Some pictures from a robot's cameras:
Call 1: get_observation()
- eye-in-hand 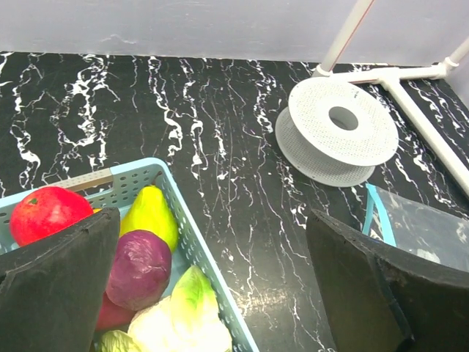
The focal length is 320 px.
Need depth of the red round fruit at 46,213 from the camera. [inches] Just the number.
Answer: 11.3
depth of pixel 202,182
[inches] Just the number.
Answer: 19.2
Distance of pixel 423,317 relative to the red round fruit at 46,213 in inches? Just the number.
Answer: 12.1
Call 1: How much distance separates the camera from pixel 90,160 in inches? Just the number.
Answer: 18.1
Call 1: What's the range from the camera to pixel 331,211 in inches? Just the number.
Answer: 20.4
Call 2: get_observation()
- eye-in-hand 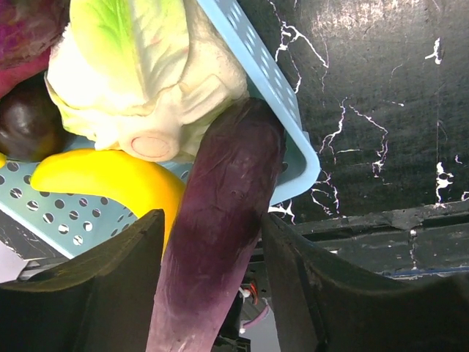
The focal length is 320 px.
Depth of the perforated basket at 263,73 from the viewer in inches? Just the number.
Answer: 5.5
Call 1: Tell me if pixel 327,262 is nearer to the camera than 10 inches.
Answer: yes
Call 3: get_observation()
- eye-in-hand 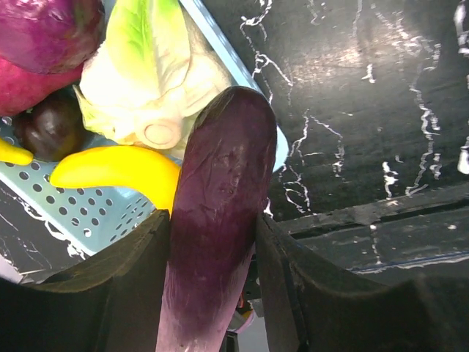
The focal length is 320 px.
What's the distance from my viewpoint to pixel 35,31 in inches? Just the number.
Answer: 6.3
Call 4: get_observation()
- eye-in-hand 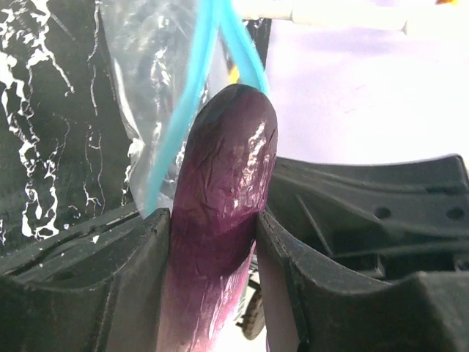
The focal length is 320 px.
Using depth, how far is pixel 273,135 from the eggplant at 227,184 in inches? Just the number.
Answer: 1.3
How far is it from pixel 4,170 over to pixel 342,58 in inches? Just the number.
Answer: 24.5
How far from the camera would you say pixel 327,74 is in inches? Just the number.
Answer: 26.9
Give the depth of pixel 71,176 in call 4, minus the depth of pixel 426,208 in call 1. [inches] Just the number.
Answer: -9.0
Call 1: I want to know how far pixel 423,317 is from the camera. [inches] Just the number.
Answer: 2.7
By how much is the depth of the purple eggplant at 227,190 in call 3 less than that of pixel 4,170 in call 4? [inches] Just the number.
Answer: 5.8
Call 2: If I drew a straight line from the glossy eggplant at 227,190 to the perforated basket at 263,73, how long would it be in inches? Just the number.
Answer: 2.1
